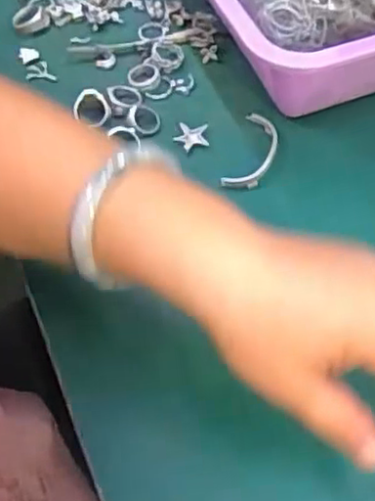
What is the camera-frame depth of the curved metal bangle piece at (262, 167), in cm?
43.2
